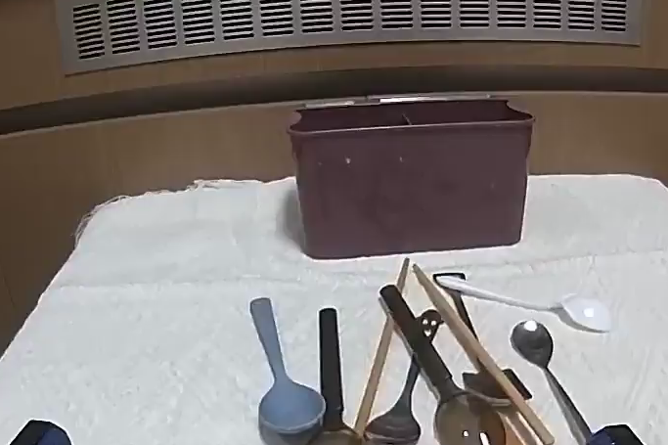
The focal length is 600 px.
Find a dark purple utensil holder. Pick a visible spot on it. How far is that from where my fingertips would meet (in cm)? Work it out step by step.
Where the fingertips would meet: pixel (324, 402), depth ≈ 13.1 cm
Dark purple utensil holder: pixel (429, 174), depth ≈ 44.5 cm
Forward = object depth - fingertip depth = 44.5 - 13.1 = 31.4 cm
Right of the fingertips ≈ 7.8 cm
Down from the fingertips ≈ -8.8 cm
Total distance = √(forward² + right² + down²) = √(31.4² + 7.8² + (-8.8)²) = 33.5 cm
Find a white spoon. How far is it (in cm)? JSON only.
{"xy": [576, 311], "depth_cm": 37.3}
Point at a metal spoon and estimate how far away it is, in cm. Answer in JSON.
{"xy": [467, 425], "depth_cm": 29.9}
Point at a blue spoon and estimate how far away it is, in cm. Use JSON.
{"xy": [293, 408], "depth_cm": 30.2}
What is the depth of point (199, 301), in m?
0.427
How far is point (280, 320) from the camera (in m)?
0.402
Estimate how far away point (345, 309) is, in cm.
41.1
